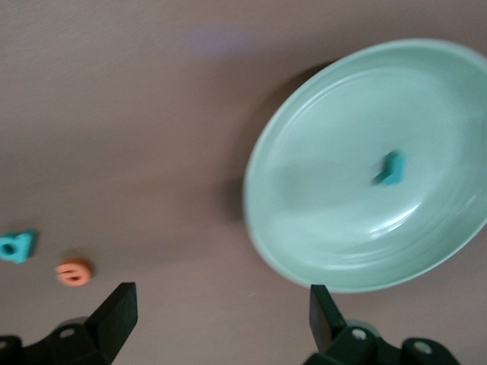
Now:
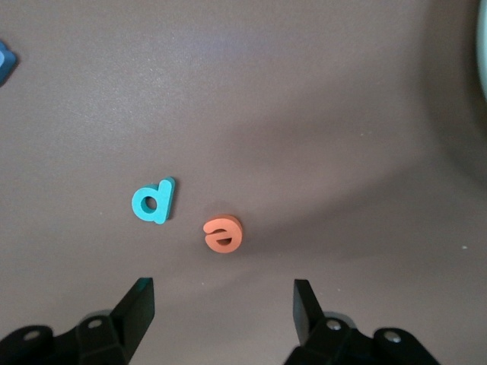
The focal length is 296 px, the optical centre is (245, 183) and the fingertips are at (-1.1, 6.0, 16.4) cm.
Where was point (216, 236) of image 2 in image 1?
[68, 275]
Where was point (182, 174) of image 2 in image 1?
[40, 229]
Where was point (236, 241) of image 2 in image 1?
[84, 279]
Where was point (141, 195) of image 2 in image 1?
[0, 243]
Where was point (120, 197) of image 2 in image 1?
out of view
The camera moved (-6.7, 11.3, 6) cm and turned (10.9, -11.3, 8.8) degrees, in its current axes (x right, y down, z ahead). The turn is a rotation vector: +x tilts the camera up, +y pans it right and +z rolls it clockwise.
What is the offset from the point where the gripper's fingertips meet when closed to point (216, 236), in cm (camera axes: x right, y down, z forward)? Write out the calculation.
In image 1: (68, 275)
Lens distortion: small
Without the rotation = (68, 275) rotated by (-10.9, 11.3, -8.8) degrees = (148, 352)
Parallax in y = 352 − 236 = 116 px
Pixels from centre = 352 − 183 = 169 px
Depth = (focal length × move down − pixels from centre × move ahead) / parallax = (296 × 11.3 − 169 × 6) / 116 = (3344.8 − 1014) / 116 = 2330.8 / 116 = 20.1 cm
Right of the camera = (x − centre x) × depth / focal length = (216 − 245) × 20.1 / 296 = -2.0 cm
Down from the camera = (y − centre y) × depth / focal length = (236 − 183) × 20.1 / 296 = 3.6 cm
Offset = (right, down, depth) − fingertips = (-2.0, 3.6, 20.1) − (-1.1, 6.0, 16.4) = (-0.9, -2.4, 3.7) cm
If I closed now, would that point be between the fingertips? no
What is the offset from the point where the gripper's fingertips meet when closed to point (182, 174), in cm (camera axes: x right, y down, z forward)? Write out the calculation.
In image 1: (40, 229)
Lens distortion: small
Without the rotation = (40, 229) rotated by (-10.9, 11.3, -8.8) degrees = (121, 306)
Parallax in y = 306 − 174 = 132 px
Pixels from centre = 306 − 183 = 123 px
Depth = (focal length × move down − pixels from centre × move ahead) / parallax = (296 × 11.3 − 123 × 6) / 132 = (3344.8 − 738) / 132 = 2606.8 / 132 = 19.7 cm
Right of the camera = (x − centre x) × depth / focal length = (182 − 245) × 19.7 / 296 = -4.2 cm
Down from the camera = (y − centre y) × depth / focal length = (174 − 183) × 19.7 / 296 = -0.6 cm
Offset = (right, down, depth) − fingertips = (-4.2, -0.6, 19.7) − (-1.1, 6.0, 16.4) = (-3.1, -6.6, 3.3) cm
If I closed now, would that point be between the fingertips? no
